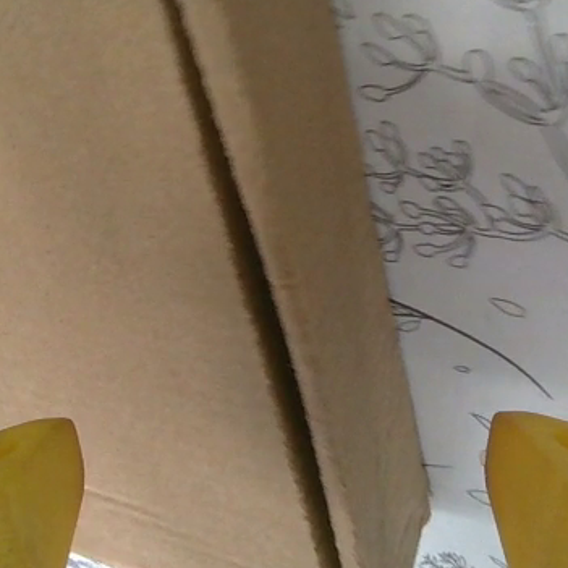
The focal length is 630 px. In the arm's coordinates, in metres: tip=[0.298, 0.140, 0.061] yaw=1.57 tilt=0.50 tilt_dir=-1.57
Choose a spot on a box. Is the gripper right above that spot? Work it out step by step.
Box: pixel (62, 188)
Going straight down, the gripper lands at: (328, 381)
Offset right in the picture ≈ -0.046 m
Offset up in the picture ≈ 0.030 m
Picture right, in the arm's axes = (cos(yaw), sin(yaw)) = (cos(1.57), sin(1.57)) = (0.001, 1.000)
Picture up, in the arm's axes = (-sin(yaw), cos(yaw)) = (-1.000, 0.001)
Move = offset right · picture right + offset up · picture up = -0.046 · (0.001, 1.000) + 0.030 · (-1.000, 0.001) = (-0.030, -0.046) m
New position = tip + move = (0.298, 0.140) + (-0.030, -0.046) = (0.268, 0.094) m
Length of the move = √((-0.030)² + (-0.046)²) = 0.055 m
Lined up (within 0.02 m)? 0.055 ≥ 0.02, so no
